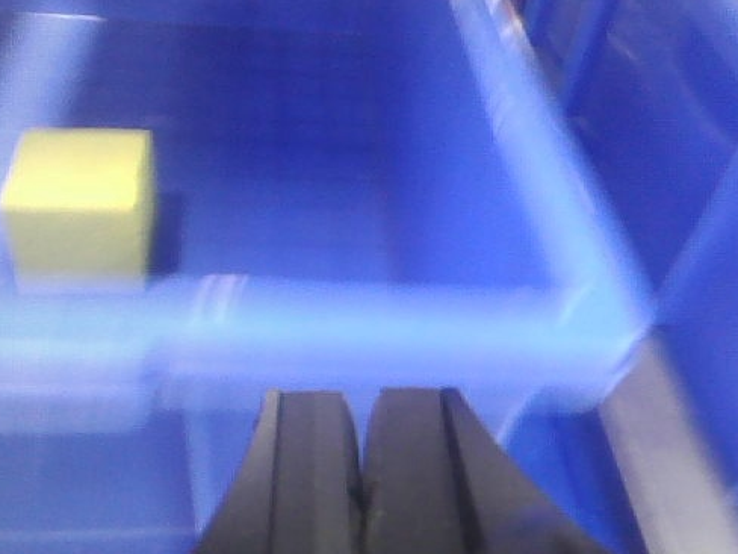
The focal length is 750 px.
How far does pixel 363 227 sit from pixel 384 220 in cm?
1.3

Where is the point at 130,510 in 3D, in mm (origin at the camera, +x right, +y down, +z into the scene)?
(-79, 78, 254)

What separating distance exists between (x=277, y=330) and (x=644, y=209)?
11.27 inches

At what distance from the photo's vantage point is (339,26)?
57.3 centimetres

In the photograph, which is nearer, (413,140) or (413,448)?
(413,448)

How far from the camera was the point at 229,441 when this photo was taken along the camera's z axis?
0.741 feet

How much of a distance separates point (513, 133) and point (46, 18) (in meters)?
0.449

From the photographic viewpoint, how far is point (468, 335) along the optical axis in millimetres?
183

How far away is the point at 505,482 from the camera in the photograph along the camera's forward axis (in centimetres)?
8.9

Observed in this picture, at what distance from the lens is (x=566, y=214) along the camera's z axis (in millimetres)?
216

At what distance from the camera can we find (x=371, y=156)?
482 mm

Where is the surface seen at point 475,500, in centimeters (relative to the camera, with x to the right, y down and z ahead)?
(1.2, 2.5, 8.5)

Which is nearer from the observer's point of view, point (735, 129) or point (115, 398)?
point (115, 398)

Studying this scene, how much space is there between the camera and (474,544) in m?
0.080

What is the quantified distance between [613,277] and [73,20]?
499 millimetres

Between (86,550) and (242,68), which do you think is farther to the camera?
(242,68)

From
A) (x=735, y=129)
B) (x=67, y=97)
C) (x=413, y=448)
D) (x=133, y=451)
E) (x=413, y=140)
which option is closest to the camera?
(x=413, y=448)

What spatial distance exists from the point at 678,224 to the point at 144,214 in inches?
10.44

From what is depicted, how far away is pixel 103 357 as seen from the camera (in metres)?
0.180

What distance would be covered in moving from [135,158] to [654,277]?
0.897 ft

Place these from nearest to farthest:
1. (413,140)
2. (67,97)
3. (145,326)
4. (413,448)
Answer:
(413,448)
(145,326)
(413,140)
(67,97)

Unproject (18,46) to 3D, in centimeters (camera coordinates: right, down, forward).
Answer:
(-25.0, -16.5, 52.8)

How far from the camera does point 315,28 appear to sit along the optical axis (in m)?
0.578
